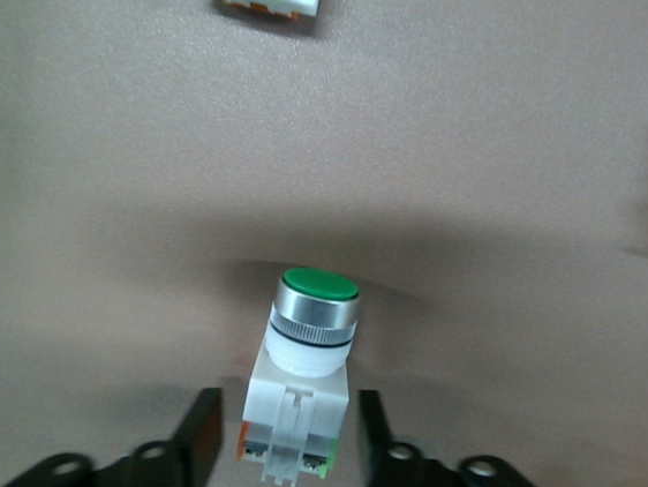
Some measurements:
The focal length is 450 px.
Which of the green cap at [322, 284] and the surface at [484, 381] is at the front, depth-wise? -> The green cap at [322, 284].
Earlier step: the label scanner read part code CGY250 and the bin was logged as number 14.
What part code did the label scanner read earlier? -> The label scanner read part code CGY250.
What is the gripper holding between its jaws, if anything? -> Nothing; the jaws are open on either side of a switch.
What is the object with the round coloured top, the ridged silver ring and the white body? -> It is a push-button switch with a green top.
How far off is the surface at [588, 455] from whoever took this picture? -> 17.6 cm.
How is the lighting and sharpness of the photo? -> Dim and uneven, with soft shadows and slightly grainy detail.
